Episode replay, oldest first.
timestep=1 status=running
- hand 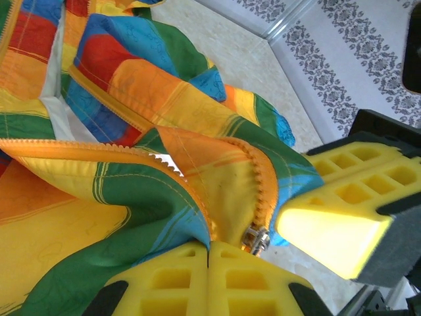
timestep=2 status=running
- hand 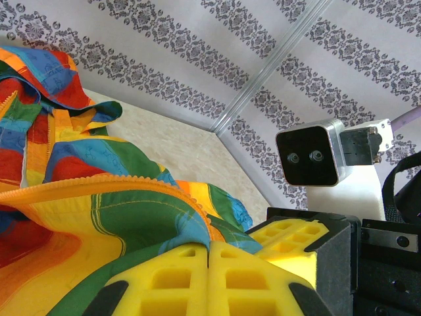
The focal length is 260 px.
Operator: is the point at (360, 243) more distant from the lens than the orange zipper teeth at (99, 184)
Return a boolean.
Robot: true
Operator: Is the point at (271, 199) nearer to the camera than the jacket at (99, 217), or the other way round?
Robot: the jacket at (99, 217)
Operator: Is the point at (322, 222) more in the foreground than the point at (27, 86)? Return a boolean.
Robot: true
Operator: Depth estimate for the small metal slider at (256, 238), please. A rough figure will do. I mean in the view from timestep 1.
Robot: 10 centimeters
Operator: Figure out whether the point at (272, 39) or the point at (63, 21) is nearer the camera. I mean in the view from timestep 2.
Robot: the point at (63, 21)
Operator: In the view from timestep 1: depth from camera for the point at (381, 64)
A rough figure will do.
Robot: 65 centimeters
